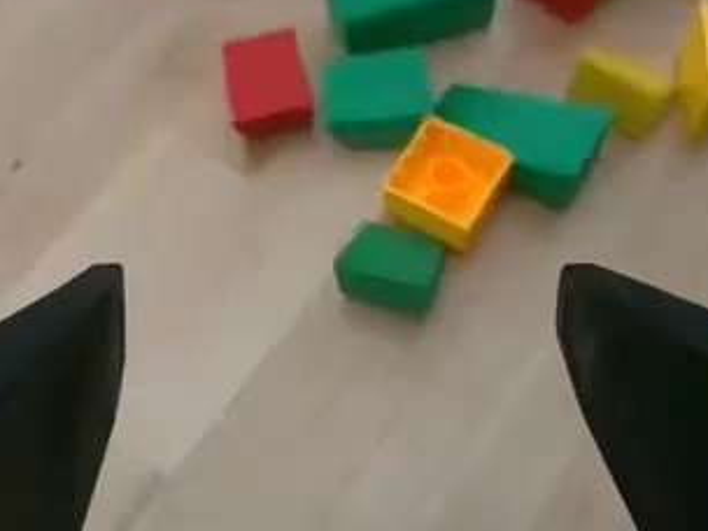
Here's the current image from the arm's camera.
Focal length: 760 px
How wide is the red cube at (264,82) where the fingers would close on it? Report lengths in centimetres.
3.1 centimetres

Find the true width of the small green cube at (394,266). Report lengths in centimetres.
3.3 centimetres

For this photo, is the red cube at (264,82) or the small green cube at (394,266) closer to the camera?
the small green cube

